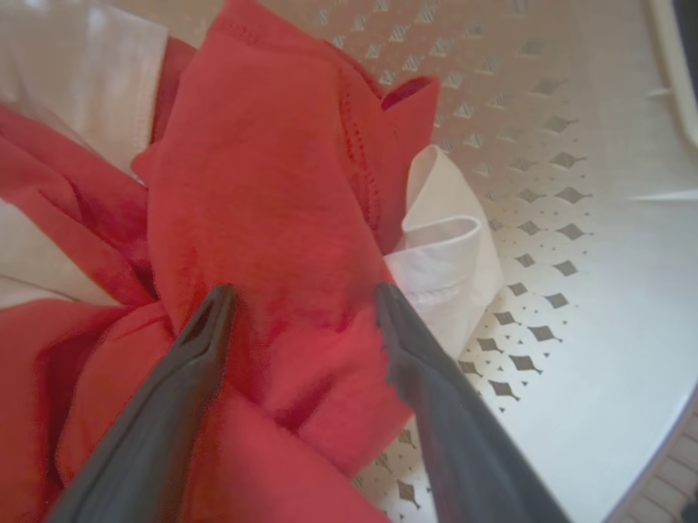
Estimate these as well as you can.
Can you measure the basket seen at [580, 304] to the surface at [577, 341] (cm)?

1.2

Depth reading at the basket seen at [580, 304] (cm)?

12.3

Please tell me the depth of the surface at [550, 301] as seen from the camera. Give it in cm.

13.1

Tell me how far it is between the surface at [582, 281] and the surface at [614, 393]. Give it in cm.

3.5

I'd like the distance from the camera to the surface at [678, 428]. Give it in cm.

10.2

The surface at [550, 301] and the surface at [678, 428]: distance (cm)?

4.7

